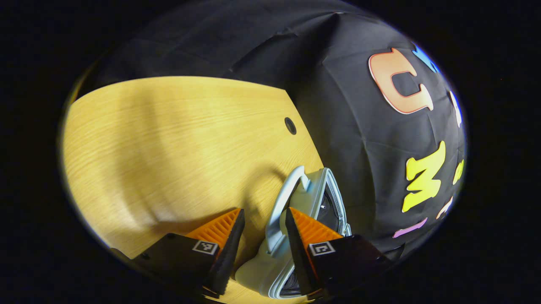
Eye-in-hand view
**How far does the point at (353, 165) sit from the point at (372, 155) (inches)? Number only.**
3.3

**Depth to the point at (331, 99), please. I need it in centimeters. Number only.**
37.1

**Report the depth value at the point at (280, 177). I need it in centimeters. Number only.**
23.8

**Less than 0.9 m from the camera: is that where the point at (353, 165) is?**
yes

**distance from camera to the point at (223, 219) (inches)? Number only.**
4.1

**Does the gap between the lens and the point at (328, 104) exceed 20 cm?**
yes

